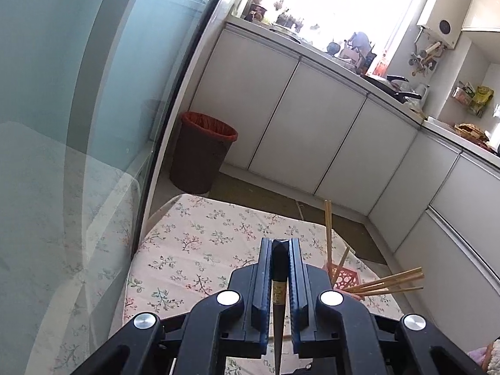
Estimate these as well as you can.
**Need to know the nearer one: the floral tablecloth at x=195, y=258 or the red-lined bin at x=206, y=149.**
the floral tablecloth

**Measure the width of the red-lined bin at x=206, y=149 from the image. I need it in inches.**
8.7 in

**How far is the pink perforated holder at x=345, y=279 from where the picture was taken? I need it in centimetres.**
48.3 cm

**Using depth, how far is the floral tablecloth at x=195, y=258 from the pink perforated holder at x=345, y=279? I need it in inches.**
11.3 in

